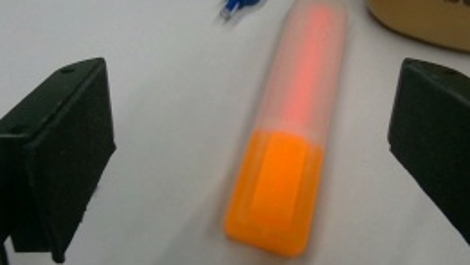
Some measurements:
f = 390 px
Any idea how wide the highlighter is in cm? Roughly 2.5 cm.
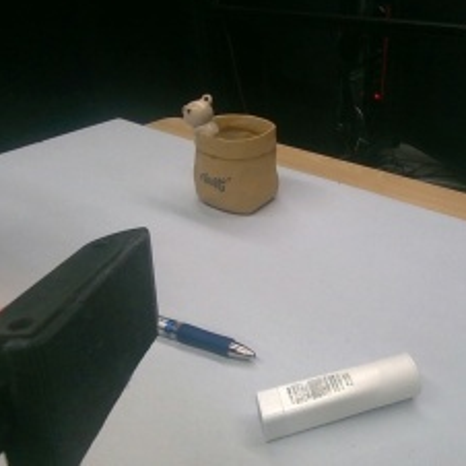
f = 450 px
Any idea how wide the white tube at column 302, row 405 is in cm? Roughly 2.3 cm.
